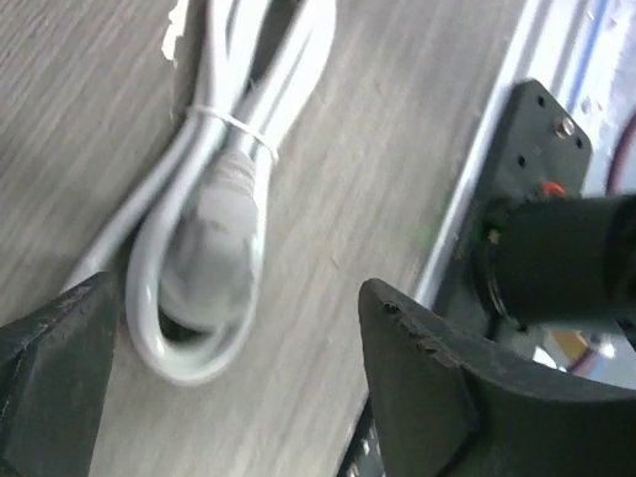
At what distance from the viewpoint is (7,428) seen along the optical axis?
0.248 ft

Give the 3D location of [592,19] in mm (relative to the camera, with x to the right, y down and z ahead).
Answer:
(173, -140, 359)

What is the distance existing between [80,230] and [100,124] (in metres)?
0.036

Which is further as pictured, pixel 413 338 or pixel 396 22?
pixel 396 22

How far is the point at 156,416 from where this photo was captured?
0.178 metres

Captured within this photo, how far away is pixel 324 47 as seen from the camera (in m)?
0.209

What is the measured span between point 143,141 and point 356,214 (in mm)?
98

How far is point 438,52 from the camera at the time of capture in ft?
0.894

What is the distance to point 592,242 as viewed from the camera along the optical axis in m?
0.230

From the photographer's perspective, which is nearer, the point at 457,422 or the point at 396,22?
the point at 457,422

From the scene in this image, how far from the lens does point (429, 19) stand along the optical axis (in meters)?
0.269

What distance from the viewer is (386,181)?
24.7cm

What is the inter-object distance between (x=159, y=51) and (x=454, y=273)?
0.167 meters

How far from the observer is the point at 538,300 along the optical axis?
0.813 feet

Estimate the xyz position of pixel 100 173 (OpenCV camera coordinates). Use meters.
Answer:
(-0.073, -0.022, 0.169)

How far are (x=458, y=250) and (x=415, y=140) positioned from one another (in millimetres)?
57

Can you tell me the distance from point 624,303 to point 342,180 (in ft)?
0.376

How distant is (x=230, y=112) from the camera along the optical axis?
0.187 m

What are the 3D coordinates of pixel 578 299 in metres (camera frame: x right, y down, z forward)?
(0.105, 0.025, 0.233)

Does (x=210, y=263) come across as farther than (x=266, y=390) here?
No

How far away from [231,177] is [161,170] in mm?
24

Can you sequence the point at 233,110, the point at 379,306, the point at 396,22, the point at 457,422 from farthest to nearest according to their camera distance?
the point at 396,22, the point at 233,110, the point at 379,306, the point at 457,422

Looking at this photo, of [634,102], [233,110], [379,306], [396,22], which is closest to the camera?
[379,306]
